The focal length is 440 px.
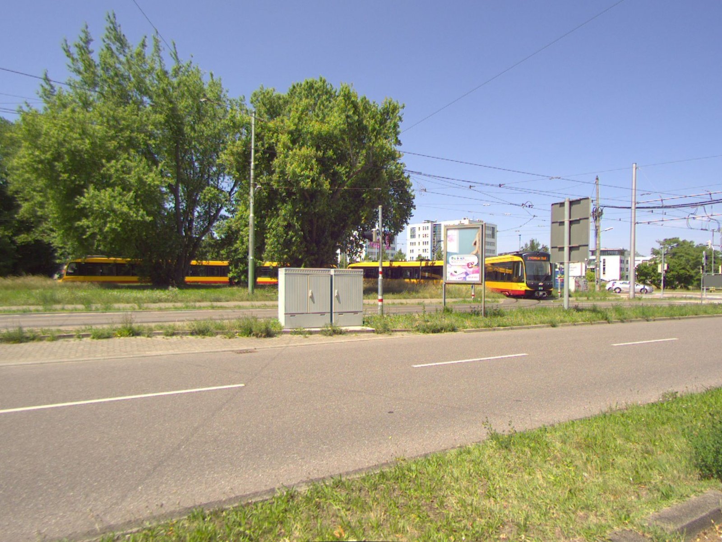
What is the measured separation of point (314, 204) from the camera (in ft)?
87.2

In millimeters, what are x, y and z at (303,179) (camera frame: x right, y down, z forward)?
(-3335, -5108, 25831)

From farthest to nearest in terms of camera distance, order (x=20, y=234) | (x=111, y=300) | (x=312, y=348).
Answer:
1. (x=20, y=234)
2. (x=111, y=300)
3. (x=312, y=348)

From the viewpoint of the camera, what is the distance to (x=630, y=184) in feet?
115

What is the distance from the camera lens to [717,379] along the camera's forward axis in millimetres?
6630

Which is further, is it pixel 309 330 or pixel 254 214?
pixel 254 214

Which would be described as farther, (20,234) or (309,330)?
(20,234)

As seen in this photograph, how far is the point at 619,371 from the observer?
7.16 metres

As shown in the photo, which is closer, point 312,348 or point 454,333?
point 312,348

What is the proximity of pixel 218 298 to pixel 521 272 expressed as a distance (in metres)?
21.3

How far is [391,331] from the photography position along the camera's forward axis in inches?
479

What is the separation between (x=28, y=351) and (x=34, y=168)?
28.3 metres

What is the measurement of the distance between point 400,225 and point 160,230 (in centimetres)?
2313

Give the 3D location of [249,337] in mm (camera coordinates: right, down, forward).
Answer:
(-2732, 1568, 10868)

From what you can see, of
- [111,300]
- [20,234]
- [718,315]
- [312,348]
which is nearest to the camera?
[312,348]

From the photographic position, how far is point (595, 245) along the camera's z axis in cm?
4293

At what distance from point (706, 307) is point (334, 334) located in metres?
19.4

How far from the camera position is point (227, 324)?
37.0 ft

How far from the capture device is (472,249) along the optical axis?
15012 millimetres

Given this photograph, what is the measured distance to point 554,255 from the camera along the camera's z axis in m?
18.5

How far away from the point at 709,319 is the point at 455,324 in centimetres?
1113

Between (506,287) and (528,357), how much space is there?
2775cm

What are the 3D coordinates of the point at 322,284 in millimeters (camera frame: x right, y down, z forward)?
(-1106, 380, 12685)
